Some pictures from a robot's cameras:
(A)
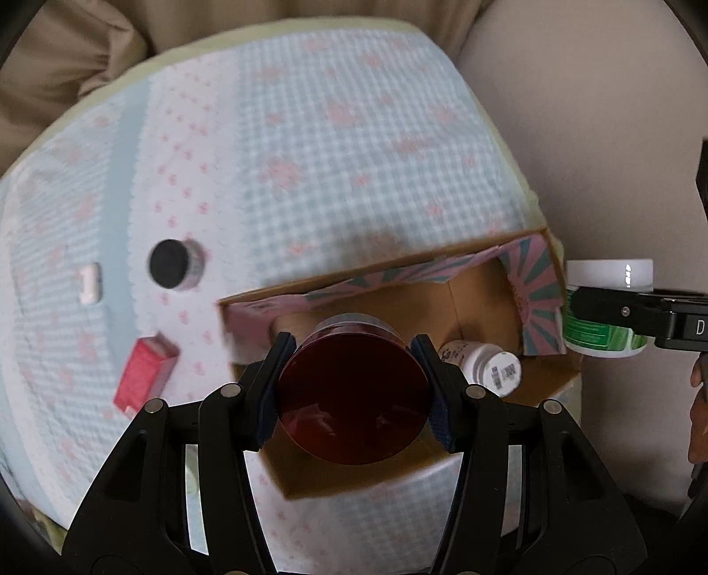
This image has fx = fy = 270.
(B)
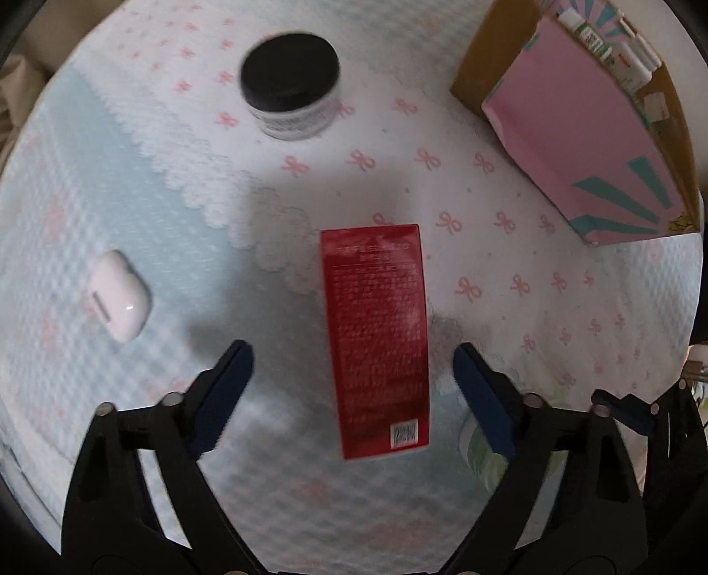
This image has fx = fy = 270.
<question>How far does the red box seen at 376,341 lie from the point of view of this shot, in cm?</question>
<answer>10.0 cm</answer>
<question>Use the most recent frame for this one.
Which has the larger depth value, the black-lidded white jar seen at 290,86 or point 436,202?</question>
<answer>point 436,202</answer>
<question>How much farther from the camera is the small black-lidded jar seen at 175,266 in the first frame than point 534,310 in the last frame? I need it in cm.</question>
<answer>9.9 cm</answer>
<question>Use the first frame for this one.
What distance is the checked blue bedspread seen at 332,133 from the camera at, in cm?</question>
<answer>34.0 cm</answer>
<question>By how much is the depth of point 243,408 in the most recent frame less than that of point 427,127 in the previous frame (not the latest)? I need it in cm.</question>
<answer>22.0 cm</answer>
